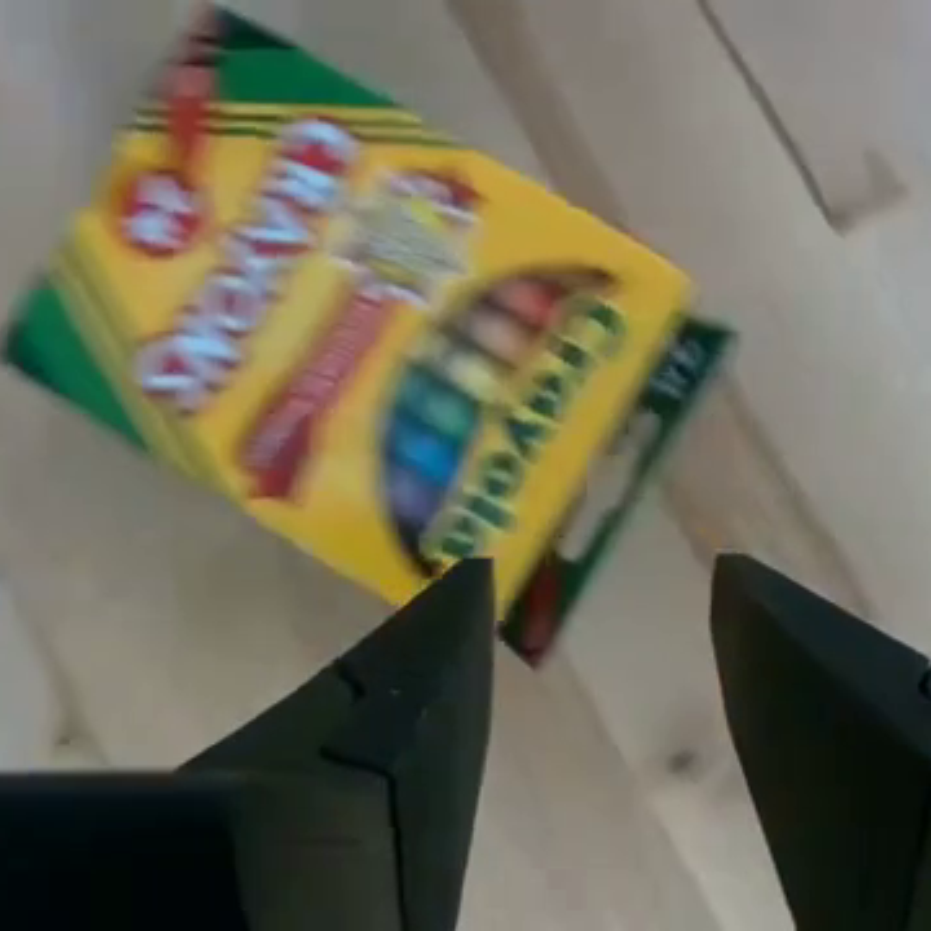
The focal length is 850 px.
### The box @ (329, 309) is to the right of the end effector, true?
No.

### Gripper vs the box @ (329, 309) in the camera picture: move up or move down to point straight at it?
Up.

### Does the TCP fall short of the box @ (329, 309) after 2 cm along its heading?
Yes.

